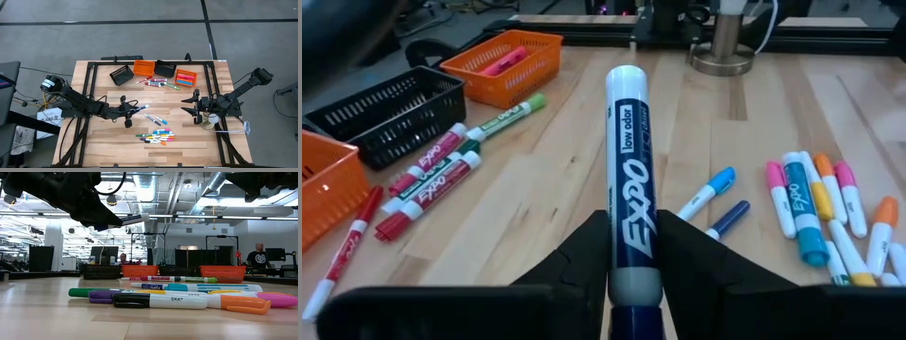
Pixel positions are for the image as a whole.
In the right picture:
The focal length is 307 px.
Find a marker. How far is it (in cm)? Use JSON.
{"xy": [631, 180], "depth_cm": 10.1}
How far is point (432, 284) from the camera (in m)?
0.242
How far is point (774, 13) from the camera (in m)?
0.466
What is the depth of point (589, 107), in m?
0.421
